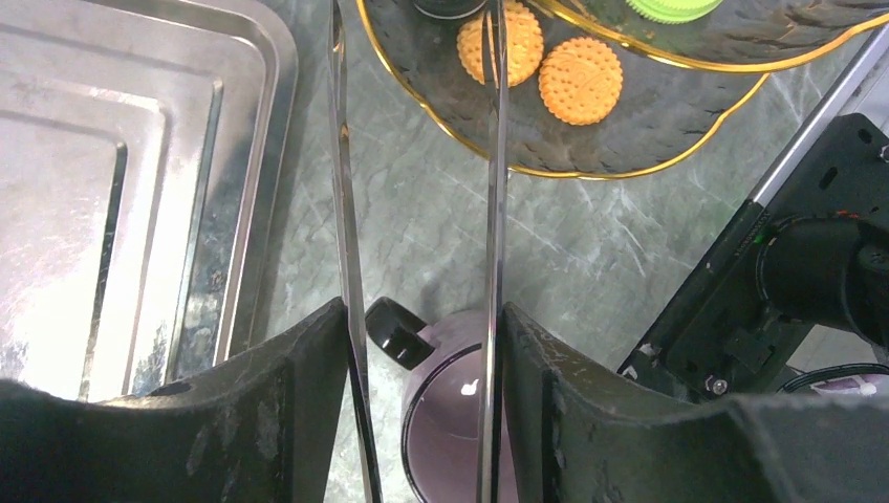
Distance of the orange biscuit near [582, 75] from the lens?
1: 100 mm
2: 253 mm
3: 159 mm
2
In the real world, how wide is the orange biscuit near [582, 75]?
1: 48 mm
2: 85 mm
1
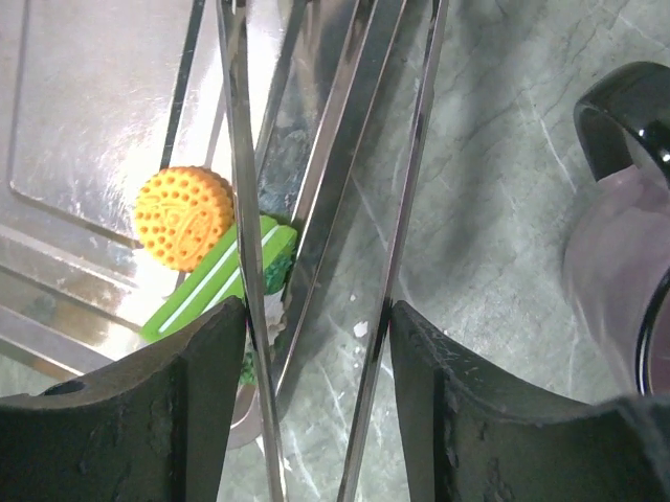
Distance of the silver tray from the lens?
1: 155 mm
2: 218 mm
2
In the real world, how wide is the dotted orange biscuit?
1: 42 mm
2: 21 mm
1
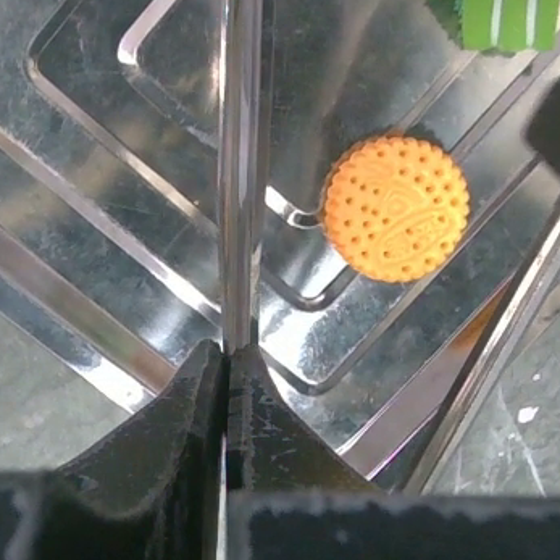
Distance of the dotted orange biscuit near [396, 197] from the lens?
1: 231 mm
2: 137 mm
1
